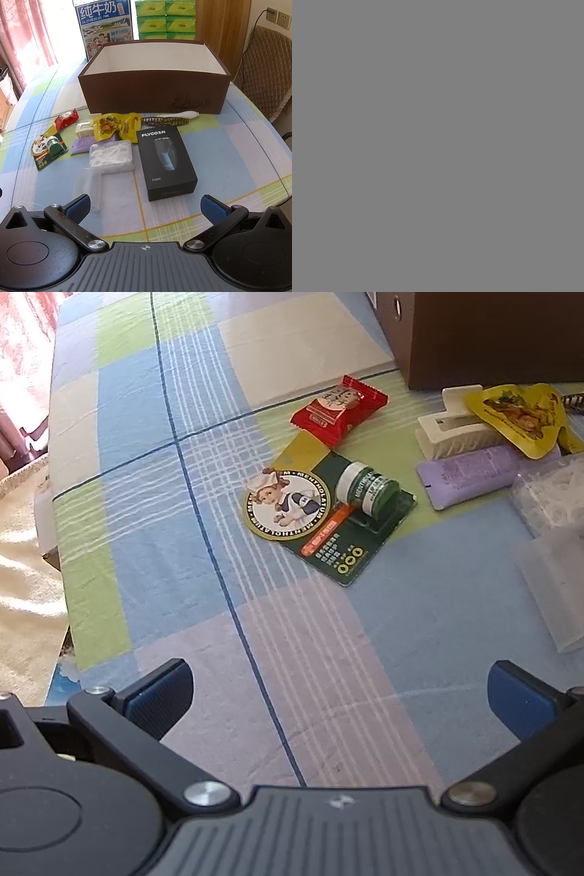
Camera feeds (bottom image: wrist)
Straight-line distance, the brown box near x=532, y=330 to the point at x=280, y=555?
~11.2 in
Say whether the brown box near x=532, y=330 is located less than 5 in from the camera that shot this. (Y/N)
N
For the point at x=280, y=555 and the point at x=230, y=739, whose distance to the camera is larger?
The point at x=280, y=555 is more distant.
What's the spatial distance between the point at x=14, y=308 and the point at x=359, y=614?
Around 62.1 in, point to point.
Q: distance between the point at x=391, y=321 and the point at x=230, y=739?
Straight line: 14.7 in.
